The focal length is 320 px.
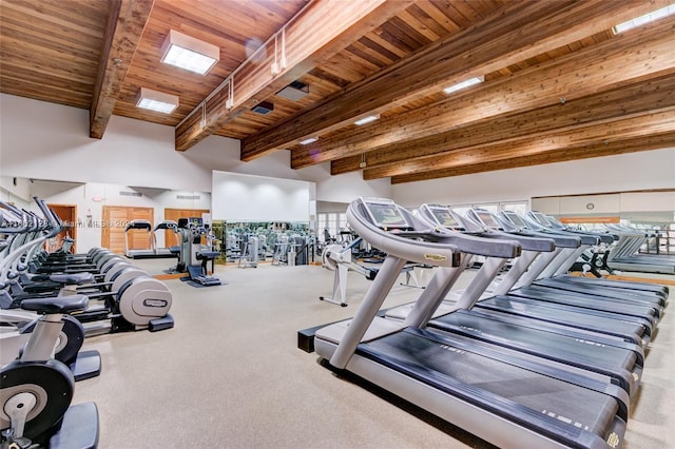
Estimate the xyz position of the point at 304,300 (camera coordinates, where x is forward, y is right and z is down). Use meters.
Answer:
(5.03, -0.53, 1.22)

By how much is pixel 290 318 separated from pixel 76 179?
20.0ft

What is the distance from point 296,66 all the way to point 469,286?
10.6ft

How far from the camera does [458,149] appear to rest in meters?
8.06

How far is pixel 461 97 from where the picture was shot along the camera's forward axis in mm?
5742

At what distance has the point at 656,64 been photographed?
3803 millimetres

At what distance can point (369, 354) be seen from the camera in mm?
2336

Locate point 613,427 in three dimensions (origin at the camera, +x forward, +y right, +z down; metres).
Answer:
(1.64, 1.43, 1.05)

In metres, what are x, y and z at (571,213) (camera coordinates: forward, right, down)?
(9.49, 7.01, -0.33)

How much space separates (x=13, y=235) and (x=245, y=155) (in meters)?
5.61

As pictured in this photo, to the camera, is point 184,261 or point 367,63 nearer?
point 367,63

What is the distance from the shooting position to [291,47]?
3.65 m

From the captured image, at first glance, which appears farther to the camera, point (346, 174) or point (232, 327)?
point (346, 174)

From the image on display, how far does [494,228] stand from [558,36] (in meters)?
2.08

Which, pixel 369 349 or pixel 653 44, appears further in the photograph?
pixel 653 44

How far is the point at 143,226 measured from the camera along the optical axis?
21.9 feet

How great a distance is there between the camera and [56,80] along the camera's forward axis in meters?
5.56

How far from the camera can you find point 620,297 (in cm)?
426

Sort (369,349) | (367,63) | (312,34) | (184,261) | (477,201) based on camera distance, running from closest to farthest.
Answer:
(369,349) → (312,34) → (367,63) → (184,261) → (477,201)

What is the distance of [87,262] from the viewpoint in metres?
5.46

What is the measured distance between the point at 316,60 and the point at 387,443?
11.3 feet

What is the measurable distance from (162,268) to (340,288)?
5310 mm

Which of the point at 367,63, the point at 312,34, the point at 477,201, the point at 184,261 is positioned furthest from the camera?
the point at 477,201
